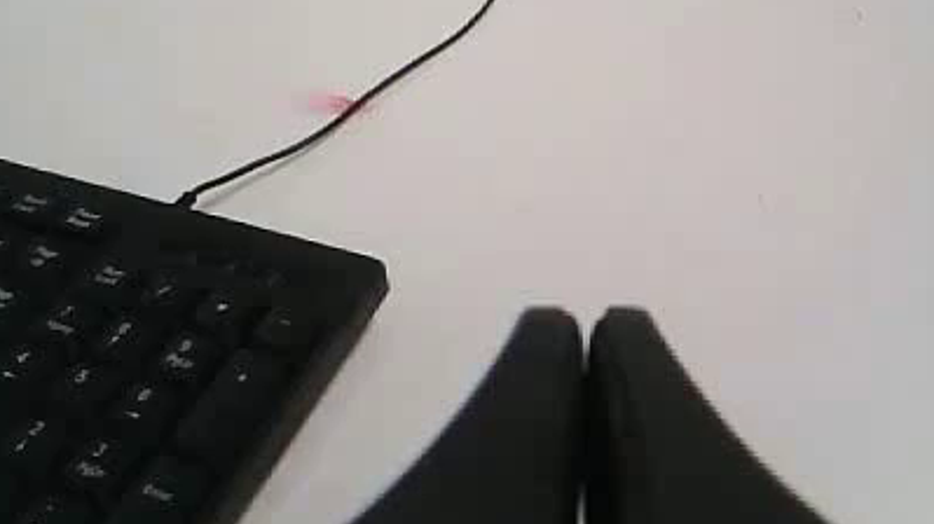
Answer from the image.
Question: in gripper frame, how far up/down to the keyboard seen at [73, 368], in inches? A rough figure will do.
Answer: down: 4 inches

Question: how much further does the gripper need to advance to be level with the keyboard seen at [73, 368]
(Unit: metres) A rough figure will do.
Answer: 0.17 metres

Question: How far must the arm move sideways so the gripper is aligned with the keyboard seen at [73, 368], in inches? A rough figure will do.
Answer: left: 5 inches

